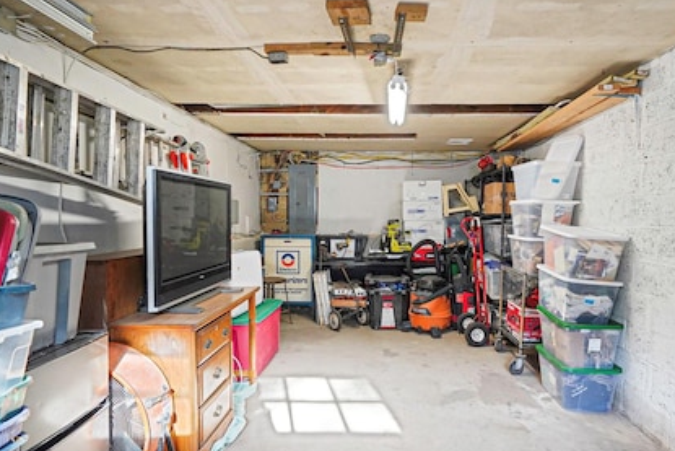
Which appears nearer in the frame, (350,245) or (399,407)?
(399,407)

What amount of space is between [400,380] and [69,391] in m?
2.26

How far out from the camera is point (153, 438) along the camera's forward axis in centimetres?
183

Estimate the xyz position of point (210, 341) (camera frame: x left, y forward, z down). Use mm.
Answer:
(657, 2164, 620)

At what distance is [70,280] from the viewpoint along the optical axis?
158 centimetres

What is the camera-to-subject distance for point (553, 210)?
305 centimetres

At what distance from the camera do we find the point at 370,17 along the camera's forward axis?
184cm

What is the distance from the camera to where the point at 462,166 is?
18.2 feet

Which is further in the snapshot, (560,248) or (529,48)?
(560,248)

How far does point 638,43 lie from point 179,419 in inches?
123

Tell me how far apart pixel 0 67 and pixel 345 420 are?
255cm

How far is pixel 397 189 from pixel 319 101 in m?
2.64

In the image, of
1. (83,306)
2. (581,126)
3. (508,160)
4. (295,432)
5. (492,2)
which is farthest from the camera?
(508,160)

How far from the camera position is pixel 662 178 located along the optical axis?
6.82 feet

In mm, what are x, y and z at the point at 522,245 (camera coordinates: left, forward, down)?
(-1703, 3317, 176)

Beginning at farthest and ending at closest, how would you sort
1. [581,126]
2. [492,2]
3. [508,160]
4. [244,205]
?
[244,205], [508,160], [581,126], [492,2]

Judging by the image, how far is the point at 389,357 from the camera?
3618 mm

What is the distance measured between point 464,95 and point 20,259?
9.26 ft

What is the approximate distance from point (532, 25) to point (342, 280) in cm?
396

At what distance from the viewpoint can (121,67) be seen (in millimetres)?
2671

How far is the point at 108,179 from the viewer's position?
8.03 ft

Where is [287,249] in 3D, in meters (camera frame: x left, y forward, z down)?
(0.63, 5.36, 0.33)

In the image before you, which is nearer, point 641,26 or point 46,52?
point 641,26
